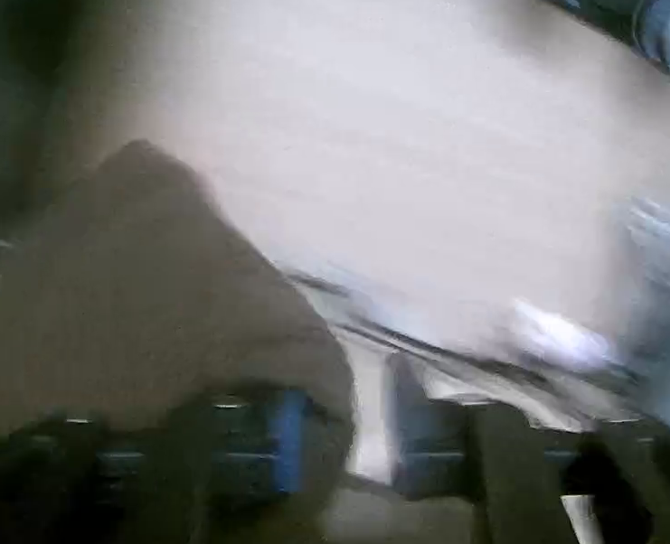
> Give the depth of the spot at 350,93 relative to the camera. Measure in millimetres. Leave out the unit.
425
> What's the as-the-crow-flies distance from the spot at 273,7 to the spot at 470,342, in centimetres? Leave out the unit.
32.5
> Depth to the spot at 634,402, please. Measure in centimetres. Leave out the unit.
58.3
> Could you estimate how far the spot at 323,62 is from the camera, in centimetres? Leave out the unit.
41.0
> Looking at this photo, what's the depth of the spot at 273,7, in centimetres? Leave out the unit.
38.3
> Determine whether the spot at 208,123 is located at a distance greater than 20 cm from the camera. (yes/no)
Yes
